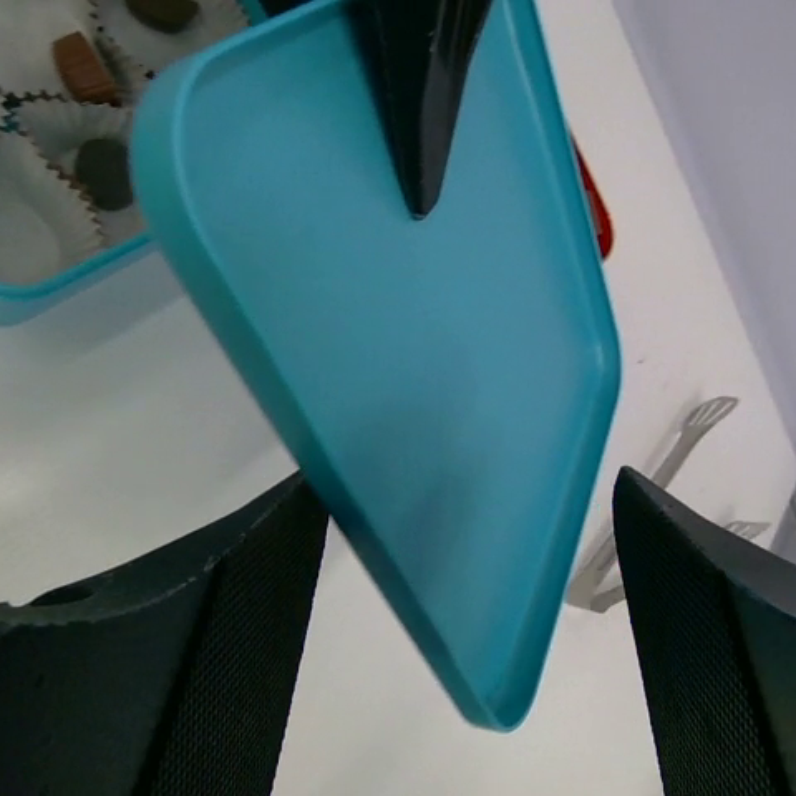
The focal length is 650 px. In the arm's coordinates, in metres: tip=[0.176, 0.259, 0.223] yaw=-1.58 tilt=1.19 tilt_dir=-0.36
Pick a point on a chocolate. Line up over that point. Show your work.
Chocolate: pixel (88, 82)
Spot straight below the gripper: (422, 478)
Offset right in the image ≈ -0.062 m
Offset up in the image ≈ 0.169 m
Image right, in the arm's axes = (cos(yaw), sin(yaw)) = (cos(-1.58), sin(-1.58)) = (-0.009, -1.000)
Image up, in the arm's axes = (-sin(yaw), cos(yaw)) = (1.000, -0.009)
Move = offset right * image right + offset up * image up = -0.062 * (-0.009, -1.000) + 0.169 * (1.000, -0.009) = (0.170, 0.060) m
Target = tip + move = (0.176, 0.259) + (0.170, 0.060) = (0.346, 0.319) m
Length of the move = sqrt(0.170^2 + 0.060^2) = 0.180 m
Lined up to begin with (within 0.02 m)? 0.180 >= 0.02, so no
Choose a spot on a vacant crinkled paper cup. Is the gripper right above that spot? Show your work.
Vacant crinkled paper cup: pixel (22, 224)
Spot straight below the gripper: (422, 478)
Offset right in the image ≈ -0.076 m
Offset up in the image ≈ 0.106 m
Image right, in the arm's axes = (cos(yaw), sin(yaw)) = (cos(-1.58), sin(-1.58)) = (-0.009, -1.000)
Image up, in the arm's axes = (-sin(yaw), cos(yaw)) = (1.000, -0.009)
Move = offset right * image right + offset up * image up = -0.076 * (-0.009, -1.000) + 0.106 * (1.000, -0.009) = (0.107, 0.075) m
Target = tip + move = (0.176, 0.259) + (0.107, 0.075) = (0.283, 0.334) m
Length of the move = sqrt(0.107^2 + 0.075^2) = 0.131 m
Lined up (within 0.02 m)? 0.131 >= 0.02, so no
